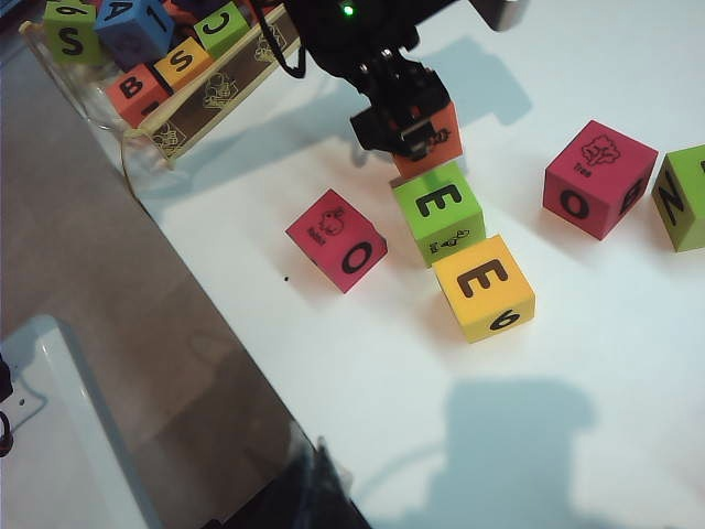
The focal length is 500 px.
Relative to the camera, point (525, 347) sits at a depth of 351 mm.
Point (486, 101) and point (668, 334) sit about 242 mm from each other.
Point (379, 420) appears at a camera distance of 360 mm.
Between point (668, 334) and point (191, 489), the one lying at greater depth is point (191, 489).
From the camera's viewpoint, the closer of point (486, 101) and point (565, 484) is point (565, 484).
The distance between the lens and point (678, 60) is 411 mm.
A string stretched from point (525, 347) to point (191, 489) would measure 1061 mm.
